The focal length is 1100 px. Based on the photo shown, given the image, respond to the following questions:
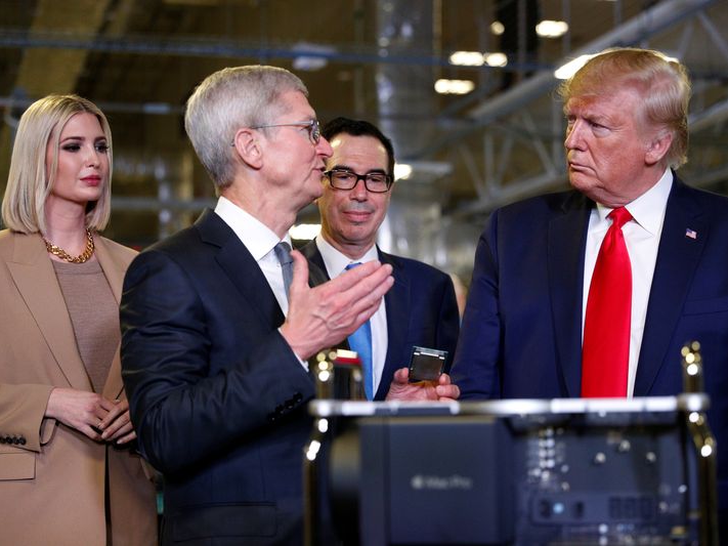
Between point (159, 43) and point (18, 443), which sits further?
point (159, 43)

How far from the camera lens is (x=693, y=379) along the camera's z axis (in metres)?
1.58

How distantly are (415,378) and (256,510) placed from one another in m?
0.50

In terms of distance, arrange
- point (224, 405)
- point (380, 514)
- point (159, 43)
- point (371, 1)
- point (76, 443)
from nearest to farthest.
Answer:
point (380, 514)
point (224, 405)
point (76, 443)
point (159, 43)
point (371, 1)

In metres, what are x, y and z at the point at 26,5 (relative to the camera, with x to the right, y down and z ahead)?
(-2.91, -2.30, 9.49)

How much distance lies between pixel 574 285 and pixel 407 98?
719cm

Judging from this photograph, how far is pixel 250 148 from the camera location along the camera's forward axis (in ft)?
8.04

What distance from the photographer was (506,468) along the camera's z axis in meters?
1.57

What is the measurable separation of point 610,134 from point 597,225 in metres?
0.23

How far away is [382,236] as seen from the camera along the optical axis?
9.39 m

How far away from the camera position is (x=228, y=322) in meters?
2.28

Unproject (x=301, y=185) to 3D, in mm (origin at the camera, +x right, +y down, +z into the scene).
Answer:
(-139, -194, 2455)

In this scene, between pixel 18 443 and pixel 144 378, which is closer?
pixel 144 378

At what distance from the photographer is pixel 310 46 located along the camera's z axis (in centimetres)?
836

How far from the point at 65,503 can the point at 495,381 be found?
1.18 metres

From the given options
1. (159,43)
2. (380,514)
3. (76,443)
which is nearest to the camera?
(380,514)

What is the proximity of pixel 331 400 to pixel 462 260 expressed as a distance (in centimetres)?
1399

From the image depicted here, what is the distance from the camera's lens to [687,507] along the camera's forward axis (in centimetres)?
158

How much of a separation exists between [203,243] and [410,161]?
777 centimetres

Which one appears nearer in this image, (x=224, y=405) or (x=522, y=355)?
(x=224, y=405)

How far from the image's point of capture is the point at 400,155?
9.97 metres

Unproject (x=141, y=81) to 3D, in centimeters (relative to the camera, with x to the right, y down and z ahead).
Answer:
(-306, -263, 1515)

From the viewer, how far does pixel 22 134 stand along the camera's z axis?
3203 mm
